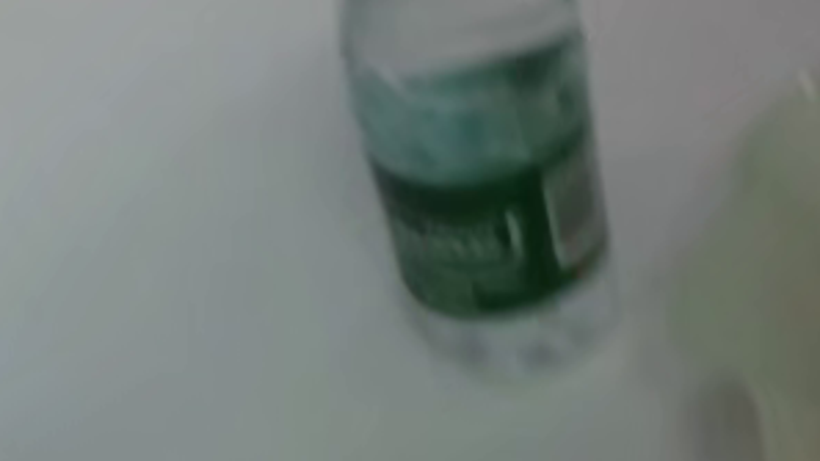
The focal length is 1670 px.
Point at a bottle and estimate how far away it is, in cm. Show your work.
Position in the image: (473, 125)
Endpoints: (348, 96), (587, 68)
Size in the image = √((587 − 348)² + (96 − 68)²) = 241 px
Real size ≈ 5.7 cm
Distance = focal length × real size ÷ size in the image = 1670 × 5.7 ÷ 241 = 39.5 cm
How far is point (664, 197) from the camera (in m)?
0.488
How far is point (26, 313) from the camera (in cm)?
54.1
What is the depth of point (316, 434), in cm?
47.5
